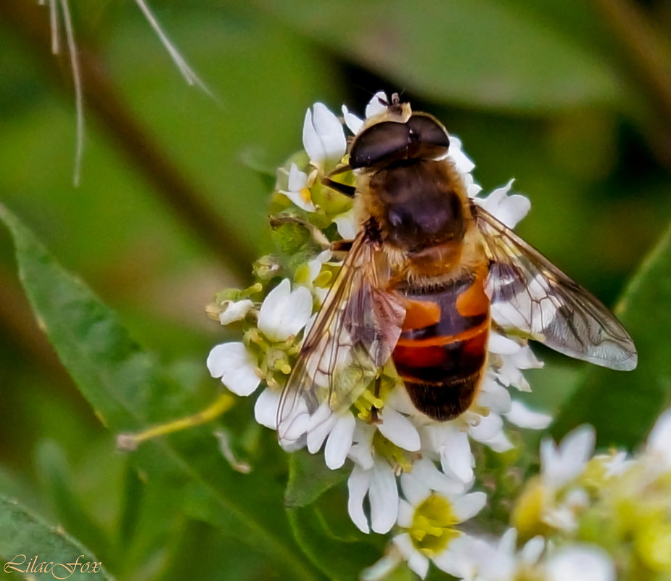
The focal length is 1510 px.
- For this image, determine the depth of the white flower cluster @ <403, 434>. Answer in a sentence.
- From the lens, the white flower cluster @ <403, 434> is about 6.2 cm away.
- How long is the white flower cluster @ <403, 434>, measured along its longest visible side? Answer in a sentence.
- The longest side of the white flower cluster @ <403, 434> is approximately 2.0 cm.
